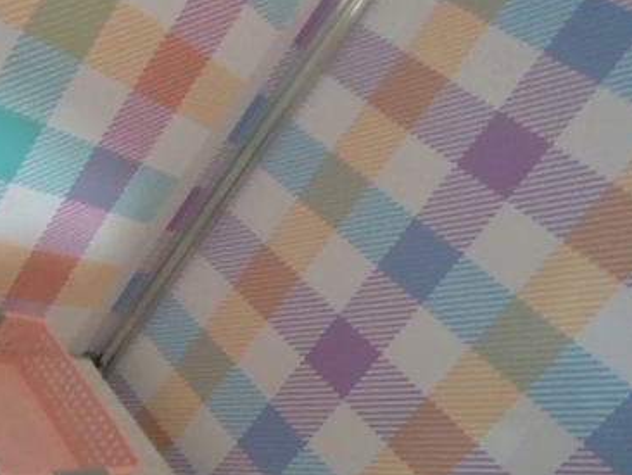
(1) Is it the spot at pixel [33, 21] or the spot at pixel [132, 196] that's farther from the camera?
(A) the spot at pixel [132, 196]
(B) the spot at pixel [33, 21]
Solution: (A)
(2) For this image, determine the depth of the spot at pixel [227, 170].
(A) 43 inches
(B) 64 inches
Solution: (A)
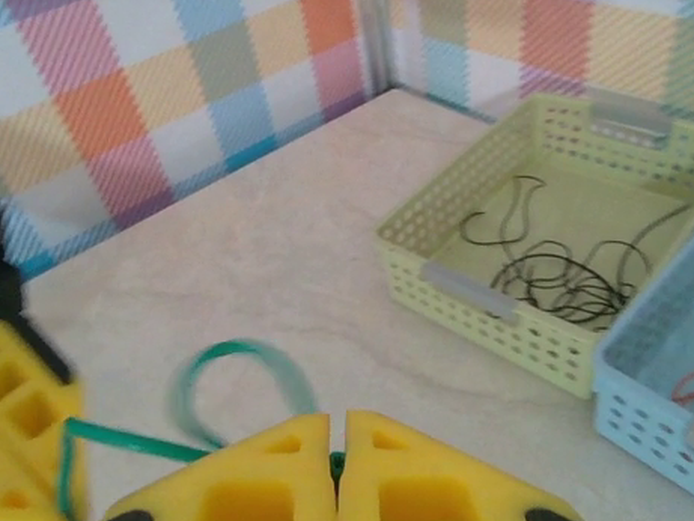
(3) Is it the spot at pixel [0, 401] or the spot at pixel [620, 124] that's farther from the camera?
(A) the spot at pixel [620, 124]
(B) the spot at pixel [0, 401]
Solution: (A)
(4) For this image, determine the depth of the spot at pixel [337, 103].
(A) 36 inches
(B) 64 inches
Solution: (A)
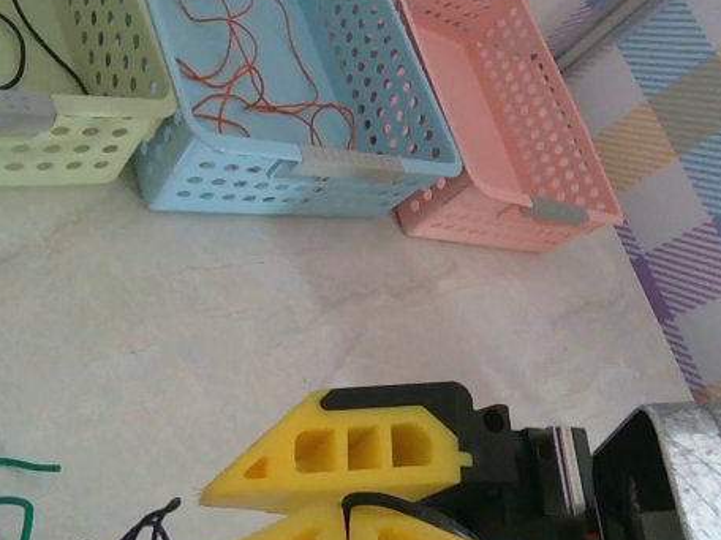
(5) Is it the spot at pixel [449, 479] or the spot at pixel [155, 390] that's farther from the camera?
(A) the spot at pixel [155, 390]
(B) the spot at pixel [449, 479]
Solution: (A)
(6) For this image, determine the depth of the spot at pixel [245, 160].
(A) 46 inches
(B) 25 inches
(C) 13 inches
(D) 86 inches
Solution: (C)
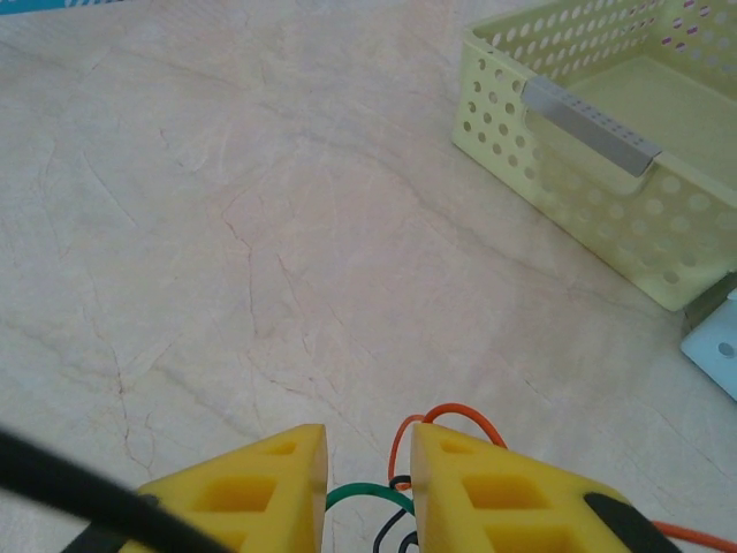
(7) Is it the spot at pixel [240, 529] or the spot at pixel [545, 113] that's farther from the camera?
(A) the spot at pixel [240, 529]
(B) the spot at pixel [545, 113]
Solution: (B)
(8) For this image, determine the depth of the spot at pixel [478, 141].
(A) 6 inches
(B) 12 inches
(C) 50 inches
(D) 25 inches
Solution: (B)
